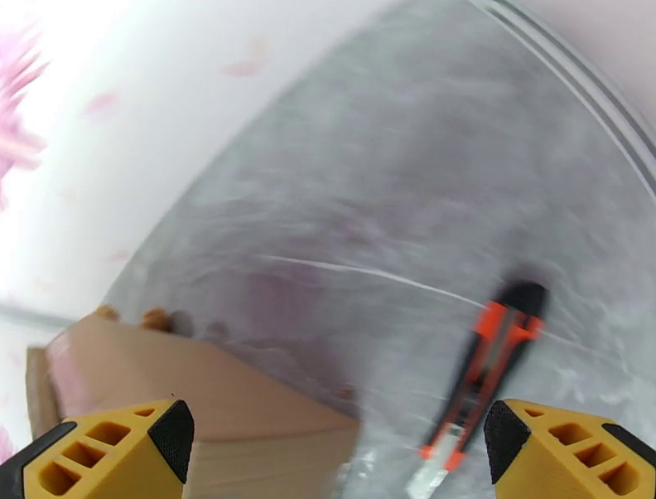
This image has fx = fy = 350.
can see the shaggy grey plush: No.
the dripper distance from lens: Can't see any dripper.
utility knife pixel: (494, 361)
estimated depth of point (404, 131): 30.1 centimeters.
